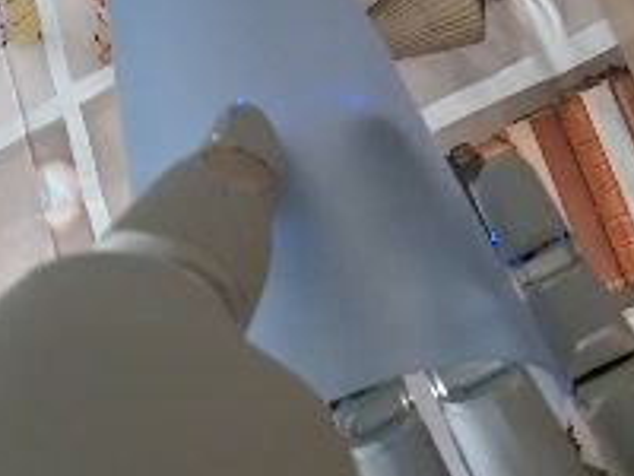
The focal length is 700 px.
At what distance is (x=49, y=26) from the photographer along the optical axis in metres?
0.646

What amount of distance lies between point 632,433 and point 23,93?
0.622 metres

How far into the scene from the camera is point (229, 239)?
9.2 centimetres

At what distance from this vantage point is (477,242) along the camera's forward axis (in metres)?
0.133

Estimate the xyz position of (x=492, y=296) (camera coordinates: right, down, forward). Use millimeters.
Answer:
(31, 10, 124)

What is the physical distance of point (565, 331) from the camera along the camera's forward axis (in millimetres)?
125

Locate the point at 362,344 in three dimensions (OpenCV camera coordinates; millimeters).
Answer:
(7, 16, 112)

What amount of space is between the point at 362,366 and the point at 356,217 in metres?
0.028

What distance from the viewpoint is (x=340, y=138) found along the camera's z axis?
140 mm

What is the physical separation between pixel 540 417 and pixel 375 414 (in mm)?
26

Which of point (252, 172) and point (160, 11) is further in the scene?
point (160, 11)

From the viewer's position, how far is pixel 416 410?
114mm

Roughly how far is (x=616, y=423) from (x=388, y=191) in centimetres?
5.4

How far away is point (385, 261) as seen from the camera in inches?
4.81

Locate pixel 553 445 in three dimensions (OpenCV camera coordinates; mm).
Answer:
(36, 29, 104)

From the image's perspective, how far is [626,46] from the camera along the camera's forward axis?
45.3 cm

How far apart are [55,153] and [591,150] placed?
414 millimetres

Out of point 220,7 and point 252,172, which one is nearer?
point 252,172

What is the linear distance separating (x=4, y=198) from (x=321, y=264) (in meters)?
0.552

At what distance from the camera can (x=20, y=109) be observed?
2.064 feet
